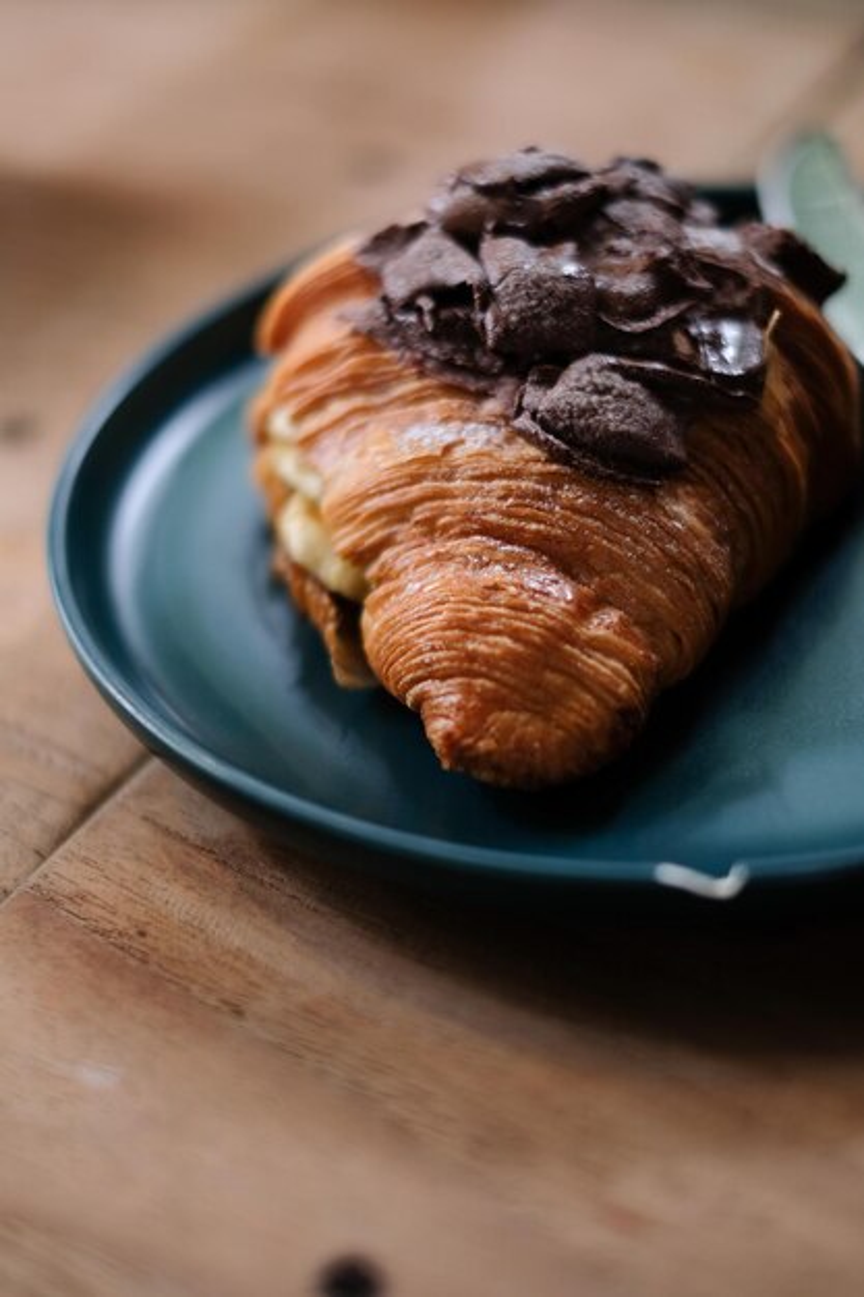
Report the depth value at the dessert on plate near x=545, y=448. It's 42.5 cm away.
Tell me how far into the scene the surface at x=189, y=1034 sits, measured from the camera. Around 39.6 cm.
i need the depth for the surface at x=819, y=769 40.9 cm, roughly.
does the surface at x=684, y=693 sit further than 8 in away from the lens yes
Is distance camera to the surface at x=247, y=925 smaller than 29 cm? no
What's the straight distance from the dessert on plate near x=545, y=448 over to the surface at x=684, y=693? The distance is about 5.0 cm.
